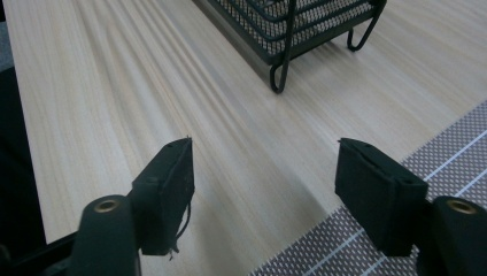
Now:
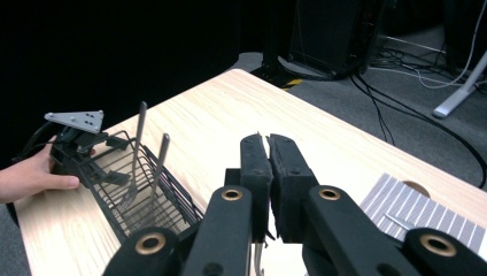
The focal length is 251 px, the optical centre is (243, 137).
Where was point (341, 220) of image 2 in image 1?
on the gripper
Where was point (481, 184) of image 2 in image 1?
out of view
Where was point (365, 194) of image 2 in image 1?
out of view
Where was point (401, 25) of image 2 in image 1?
out of view
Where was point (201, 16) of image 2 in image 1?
out of view
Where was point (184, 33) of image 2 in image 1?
out of view
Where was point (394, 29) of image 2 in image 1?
out of view
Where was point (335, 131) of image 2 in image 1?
out of view
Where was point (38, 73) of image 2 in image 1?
out of view
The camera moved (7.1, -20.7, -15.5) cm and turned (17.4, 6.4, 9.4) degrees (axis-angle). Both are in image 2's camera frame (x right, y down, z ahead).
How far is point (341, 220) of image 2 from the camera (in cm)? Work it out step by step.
Match in image 1: it moves with the camera, so can't triangulate
Estimated depth ≈ 6.0 cm
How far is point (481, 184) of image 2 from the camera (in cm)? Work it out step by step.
Match in image 1: out of view, so can't triangulate
Estimated depth ≈ 115.1 cm
